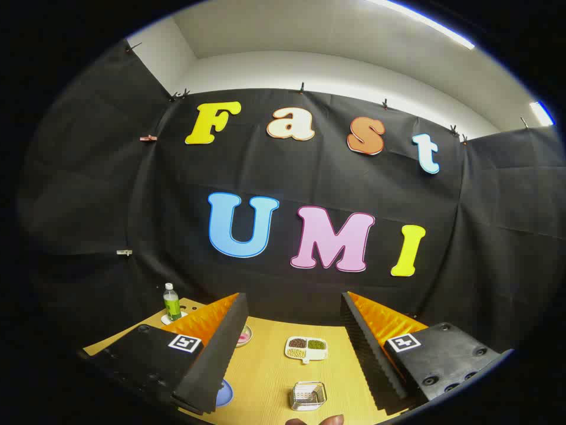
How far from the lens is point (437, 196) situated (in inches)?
31.38

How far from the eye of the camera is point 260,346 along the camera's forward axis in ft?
1.858

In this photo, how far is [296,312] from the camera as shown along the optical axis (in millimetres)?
835

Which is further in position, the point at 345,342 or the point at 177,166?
the point at 177,166

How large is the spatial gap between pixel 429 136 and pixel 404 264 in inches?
34.08

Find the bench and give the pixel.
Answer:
[269,378]

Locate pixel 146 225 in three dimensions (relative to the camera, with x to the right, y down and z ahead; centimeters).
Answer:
(-78.7, 7.2, 90.9)

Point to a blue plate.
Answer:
(224,393)

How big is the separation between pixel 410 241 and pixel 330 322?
0.630 metres

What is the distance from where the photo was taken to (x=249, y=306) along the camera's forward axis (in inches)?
33.66

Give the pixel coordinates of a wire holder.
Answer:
(308,395)

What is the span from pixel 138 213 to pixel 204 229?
458mm

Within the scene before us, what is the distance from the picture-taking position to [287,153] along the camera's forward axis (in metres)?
0.874

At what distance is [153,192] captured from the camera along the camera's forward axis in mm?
933

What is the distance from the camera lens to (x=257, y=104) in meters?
0.905

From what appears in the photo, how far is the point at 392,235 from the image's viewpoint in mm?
814

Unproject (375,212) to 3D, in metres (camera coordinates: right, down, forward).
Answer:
(0.430, -0.005, 0.827)

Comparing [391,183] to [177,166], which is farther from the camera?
[177,166]

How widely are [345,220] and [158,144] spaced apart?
1189mm
